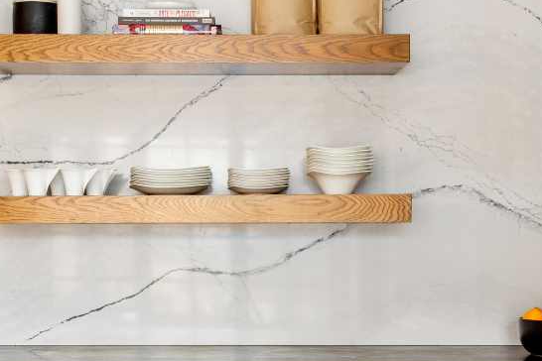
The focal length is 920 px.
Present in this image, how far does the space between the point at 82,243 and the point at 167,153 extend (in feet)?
1.27

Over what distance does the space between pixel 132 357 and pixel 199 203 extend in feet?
1.57

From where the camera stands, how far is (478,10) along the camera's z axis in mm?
2910

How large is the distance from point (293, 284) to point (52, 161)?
0.85 meters

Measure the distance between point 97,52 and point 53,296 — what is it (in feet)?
2.56

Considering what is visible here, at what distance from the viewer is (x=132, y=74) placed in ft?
9.51

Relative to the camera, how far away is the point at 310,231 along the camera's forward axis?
288cm

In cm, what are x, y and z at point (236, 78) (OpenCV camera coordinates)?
(-11, -32, 290)

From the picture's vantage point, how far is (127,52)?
106 inches

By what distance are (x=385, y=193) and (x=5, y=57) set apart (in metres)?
1.19

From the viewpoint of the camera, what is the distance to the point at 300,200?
2651 mm

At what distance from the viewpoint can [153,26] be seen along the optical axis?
271 cm

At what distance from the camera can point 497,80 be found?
2.90 metres

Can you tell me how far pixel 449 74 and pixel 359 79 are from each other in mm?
281

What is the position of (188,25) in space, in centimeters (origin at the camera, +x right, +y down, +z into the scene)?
(-24, -45, 271)

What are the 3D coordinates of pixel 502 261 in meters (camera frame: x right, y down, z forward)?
(0.73, 0.25, 2.86)

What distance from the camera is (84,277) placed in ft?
9.44

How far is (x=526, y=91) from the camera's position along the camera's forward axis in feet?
9.49
